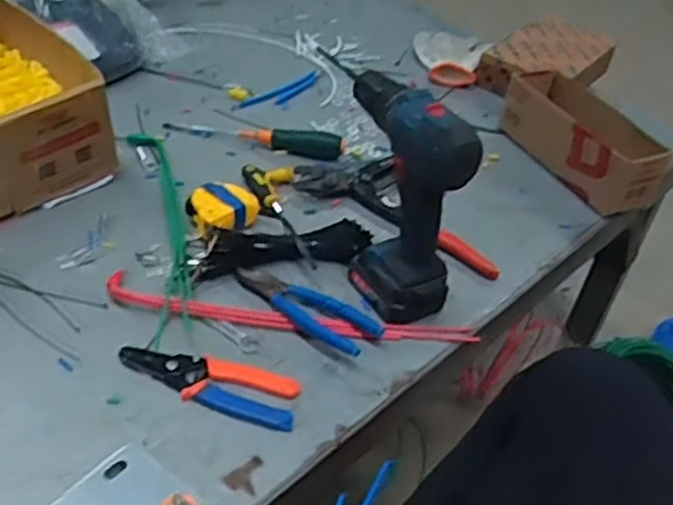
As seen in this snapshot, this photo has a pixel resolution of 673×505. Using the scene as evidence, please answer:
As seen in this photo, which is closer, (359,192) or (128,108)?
(359,192)

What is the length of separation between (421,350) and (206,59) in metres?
0.686

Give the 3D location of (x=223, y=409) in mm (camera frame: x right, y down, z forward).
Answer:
(-96, 134, 650)

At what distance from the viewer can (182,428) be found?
63.1 cm

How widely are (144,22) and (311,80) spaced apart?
0.924 ft

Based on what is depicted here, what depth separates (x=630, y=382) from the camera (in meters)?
0.603

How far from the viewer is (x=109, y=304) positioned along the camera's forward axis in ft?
2.426

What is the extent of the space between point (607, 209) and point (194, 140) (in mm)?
561

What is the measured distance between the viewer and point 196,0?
4.465ft

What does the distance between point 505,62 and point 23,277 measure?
2.566 ft

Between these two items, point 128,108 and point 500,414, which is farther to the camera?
point 128,108

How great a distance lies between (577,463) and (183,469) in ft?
1.028

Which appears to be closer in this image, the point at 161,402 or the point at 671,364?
the point at 161,402

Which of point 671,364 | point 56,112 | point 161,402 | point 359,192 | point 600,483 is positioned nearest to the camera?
point 600,483

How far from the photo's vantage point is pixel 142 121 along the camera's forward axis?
101.3cm

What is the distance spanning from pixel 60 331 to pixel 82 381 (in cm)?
6.7

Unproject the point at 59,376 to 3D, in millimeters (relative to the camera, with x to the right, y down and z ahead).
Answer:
(-239, 107, 664)

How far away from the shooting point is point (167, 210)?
2.799 feet

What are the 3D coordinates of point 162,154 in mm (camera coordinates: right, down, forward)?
(-217, -122, 951)

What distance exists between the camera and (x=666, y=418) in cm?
59.8

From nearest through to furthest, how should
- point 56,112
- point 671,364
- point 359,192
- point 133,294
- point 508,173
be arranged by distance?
1. point 133,294
2. point 56,112
3. point 359,192
4. point 508,173
5. point 671,364

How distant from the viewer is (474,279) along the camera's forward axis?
2.725 ft

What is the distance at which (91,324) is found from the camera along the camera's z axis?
71.6cm
